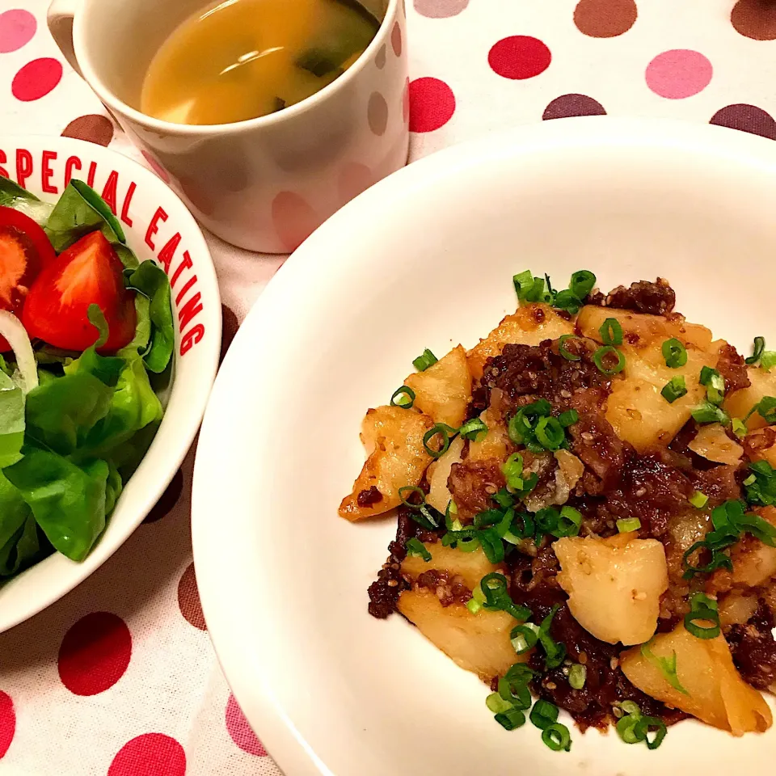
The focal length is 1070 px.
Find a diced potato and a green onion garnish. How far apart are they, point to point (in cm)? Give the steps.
Diced potato: pixel (699, 681), depth ≈ 29.2 cm
Green onion garnish: pixel (702, 614), depth ≈ 29.5 cm
Gap in the image plane ≈ 1.8 cm
Depth gap = 29.5 − 29.2 = 0.3 cm
Distance = √(gap in the image plane² + depth gap²) = √(1.8² + 0.3²) = 1.8 cm
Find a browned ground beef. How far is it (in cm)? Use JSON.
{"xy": [638, 297], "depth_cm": 33.6}
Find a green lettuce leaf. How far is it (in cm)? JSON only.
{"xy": [153, 315], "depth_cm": 35.3}
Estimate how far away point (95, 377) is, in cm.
32.7
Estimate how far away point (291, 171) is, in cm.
33.7
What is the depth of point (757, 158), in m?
0.320
